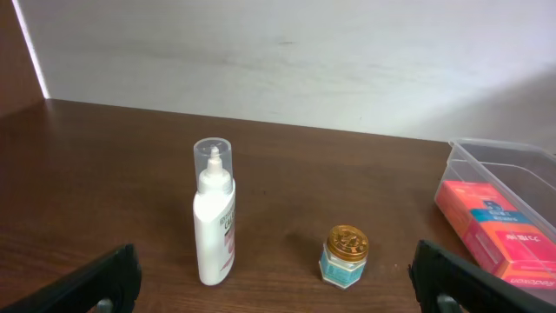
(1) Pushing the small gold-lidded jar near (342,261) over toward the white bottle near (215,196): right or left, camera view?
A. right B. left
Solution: B
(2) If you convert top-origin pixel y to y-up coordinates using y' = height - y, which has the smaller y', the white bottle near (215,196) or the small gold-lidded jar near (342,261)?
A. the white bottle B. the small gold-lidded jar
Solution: B
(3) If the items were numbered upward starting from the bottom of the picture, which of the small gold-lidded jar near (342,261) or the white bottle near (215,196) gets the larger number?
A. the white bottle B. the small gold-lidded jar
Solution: A
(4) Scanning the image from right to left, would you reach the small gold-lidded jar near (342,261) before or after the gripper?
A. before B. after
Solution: A
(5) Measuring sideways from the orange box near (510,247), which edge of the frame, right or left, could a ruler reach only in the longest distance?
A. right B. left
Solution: B
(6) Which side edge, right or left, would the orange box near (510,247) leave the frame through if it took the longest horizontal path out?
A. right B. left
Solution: B
